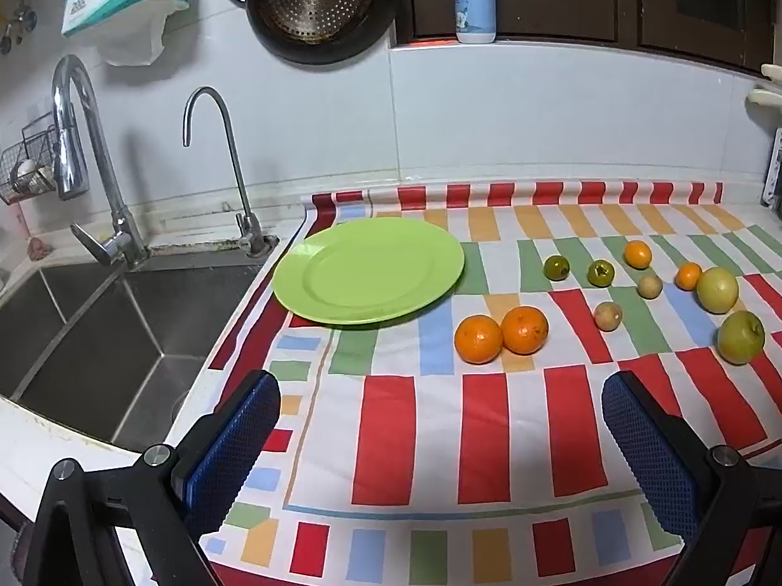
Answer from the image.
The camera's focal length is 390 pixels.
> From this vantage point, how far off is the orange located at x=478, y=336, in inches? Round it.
about 12 in
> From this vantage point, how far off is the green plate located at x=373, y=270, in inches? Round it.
about 18 in
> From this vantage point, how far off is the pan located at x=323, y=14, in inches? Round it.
about 17 in
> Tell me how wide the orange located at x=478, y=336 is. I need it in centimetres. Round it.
about 4 cm
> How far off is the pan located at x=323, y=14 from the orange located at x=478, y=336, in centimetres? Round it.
about 44 cm
